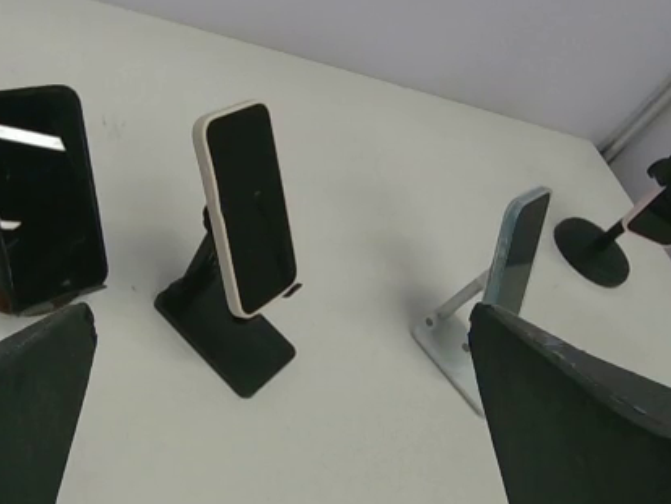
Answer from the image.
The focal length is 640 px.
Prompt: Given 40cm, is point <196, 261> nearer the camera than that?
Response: No

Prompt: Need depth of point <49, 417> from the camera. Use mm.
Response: 119

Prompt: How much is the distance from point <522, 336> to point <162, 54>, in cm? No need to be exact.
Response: 72

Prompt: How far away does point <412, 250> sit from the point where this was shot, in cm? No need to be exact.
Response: 72

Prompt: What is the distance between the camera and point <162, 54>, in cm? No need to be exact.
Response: 75

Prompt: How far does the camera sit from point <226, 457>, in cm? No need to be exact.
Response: 47

